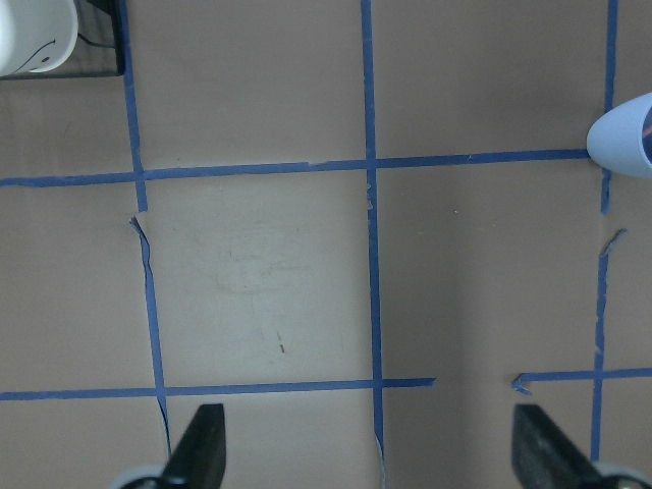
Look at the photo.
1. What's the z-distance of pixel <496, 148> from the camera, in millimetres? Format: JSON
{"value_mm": 484}
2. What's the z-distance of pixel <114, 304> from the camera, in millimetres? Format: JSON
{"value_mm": 518}
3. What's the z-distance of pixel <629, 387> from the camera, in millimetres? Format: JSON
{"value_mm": 520}
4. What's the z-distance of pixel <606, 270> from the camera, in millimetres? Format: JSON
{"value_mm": 500}
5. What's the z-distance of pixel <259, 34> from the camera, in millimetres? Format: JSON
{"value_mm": 472}
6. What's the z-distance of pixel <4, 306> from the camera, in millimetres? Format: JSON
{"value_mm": 520}
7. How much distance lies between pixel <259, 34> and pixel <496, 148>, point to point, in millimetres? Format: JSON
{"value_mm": 267}
